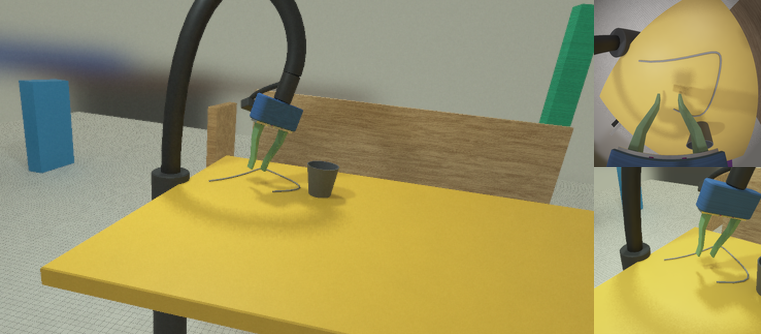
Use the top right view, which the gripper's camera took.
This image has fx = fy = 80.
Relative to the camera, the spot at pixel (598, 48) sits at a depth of 96 mm.
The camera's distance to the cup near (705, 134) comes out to 178 mm.
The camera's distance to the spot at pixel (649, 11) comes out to 773 mm.
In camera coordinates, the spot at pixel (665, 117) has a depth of 254 mm.
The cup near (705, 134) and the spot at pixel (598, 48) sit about 331 mm from each other.
